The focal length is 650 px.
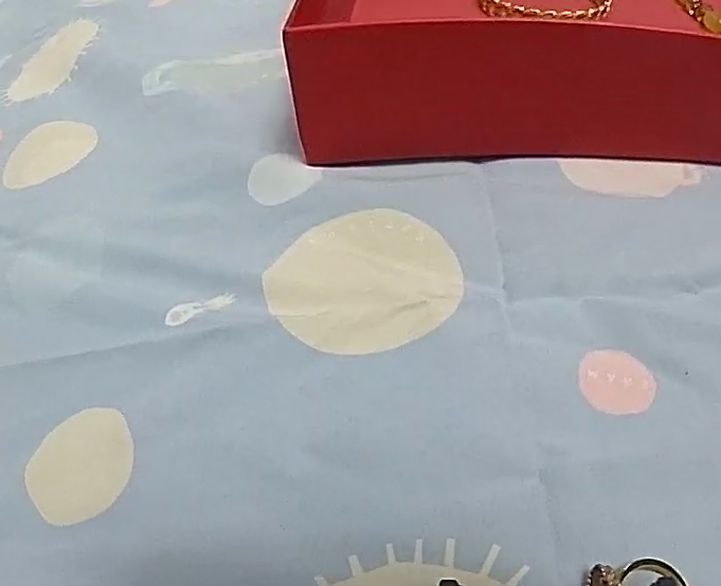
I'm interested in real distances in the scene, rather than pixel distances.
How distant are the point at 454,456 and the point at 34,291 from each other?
0.488ft

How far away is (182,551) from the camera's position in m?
0.135

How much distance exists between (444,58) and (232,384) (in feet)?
0.334

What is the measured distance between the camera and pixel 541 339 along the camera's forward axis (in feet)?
0.509

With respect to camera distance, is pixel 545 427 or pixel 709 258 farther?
pixel 709 258

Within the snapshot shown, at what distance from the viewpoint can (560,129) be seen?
187mm

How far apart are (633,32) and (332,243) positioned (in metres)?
0.101

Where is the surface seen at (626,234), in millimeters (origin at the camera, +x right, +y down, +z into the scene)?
(74, -18, 173)

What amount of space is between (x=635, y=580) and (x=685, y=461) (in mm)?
31

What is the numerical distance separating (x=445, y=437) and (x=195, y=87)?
0.610 ft

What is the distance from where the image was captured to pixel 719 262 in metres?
0.163

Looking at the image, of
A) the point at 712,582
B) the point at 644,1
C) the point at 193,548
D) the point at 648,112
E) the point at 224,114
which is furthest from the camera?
the point at 644,1

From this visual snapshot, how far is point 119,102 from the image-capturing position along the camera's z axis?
26.2 cm

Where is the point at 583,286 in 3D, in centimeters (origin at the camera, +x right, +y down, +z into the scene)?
(5.8, -0.3, 16.4)

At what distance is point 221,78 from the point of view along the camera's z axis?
25.6 centimetres

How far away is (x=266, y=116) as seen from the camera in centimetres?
23.1

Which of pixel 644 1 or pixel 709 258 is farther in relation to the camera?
pixel 644 1

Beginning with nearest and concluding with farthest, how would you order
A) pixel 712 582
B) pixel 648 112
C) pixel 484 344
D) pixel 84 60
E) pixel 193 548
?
pixel 712 582, pixel 193 548, pixel 484 344, pixel 648 112, pixel 84 60

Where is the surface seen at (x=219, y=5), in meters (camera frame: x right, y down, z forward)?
(-0.081, -0.149, 0.312)

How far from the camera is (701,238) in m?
0.169

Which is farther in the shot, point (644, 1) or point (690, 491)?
point (644, 1)

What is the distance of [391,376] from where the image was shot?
15.5 centimetres

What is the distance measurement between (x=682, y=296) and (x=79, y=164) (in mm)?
219
